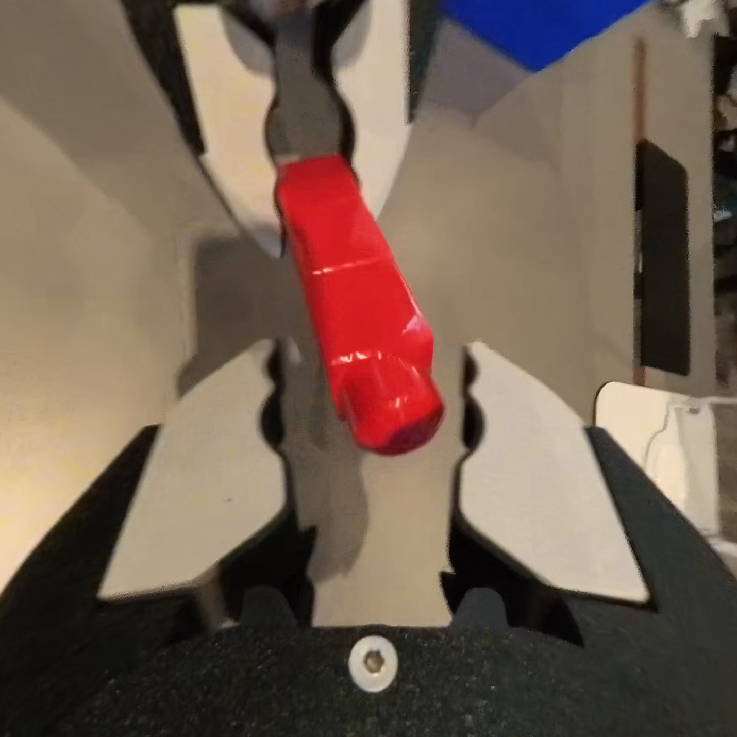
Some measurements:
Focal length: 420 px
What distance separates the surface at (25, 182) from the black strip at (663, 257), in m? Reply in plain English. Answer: The distance is about 0.555 m.
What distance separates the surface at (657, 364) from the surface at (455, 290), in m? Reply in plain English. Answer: The distance is about 0.279 m.
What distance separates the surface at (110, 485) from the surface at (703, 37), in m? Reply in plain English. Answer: The distance is about 0.820 m.
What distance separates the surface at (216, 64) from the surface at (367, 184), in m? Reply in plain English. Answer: The distance is about 0.068 m.
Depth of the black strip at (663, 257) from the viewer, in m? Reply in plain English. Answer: I'd estimate 0.461 m.
